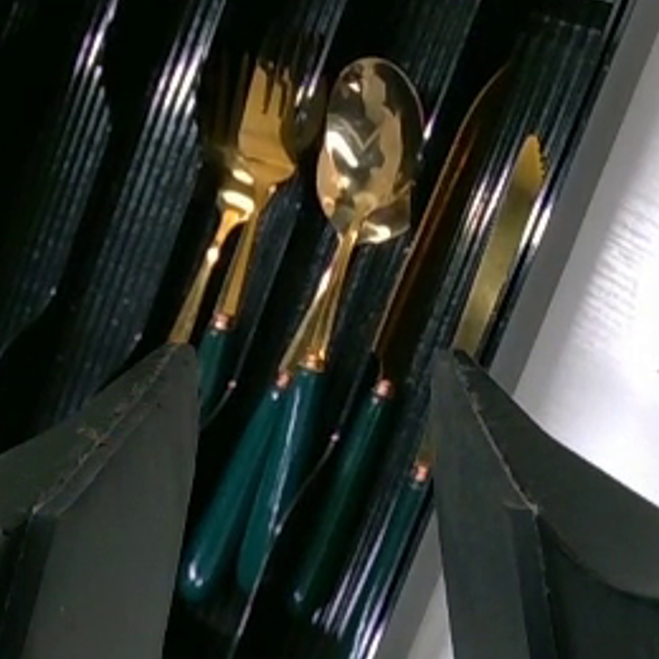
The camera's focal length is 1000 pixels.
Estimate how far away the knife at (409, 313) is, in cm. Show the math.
Actual span ≈ 19.1 cm
Edges: (296, 613), (501, 72)
Span in pixels = √((501 − 296)² + (613 − 72)²) = 579 px
Depth = focal length × actual span ÷ span in pixels = 1000 × 19.1 ÷ 579 = 33.0 cm
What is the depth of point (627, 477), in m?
0.31
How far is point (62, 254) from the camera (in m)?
0.38
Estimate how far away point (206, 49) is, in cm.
33.2
